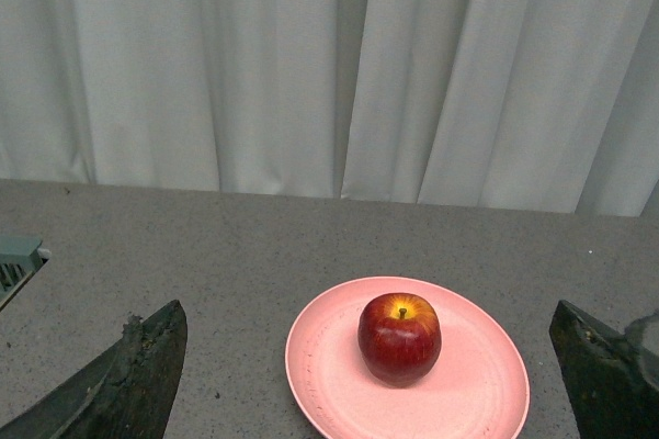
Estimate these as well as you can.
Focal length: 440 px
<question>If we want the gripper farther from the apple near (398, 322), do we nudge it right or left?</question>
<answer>Left.</answer>
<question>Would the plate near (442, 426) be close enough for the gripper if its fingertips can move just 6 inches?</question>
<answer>Nope.</answer>
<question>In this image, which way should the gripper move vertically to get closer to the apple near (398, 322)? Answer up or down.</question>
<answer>Down.</answer>
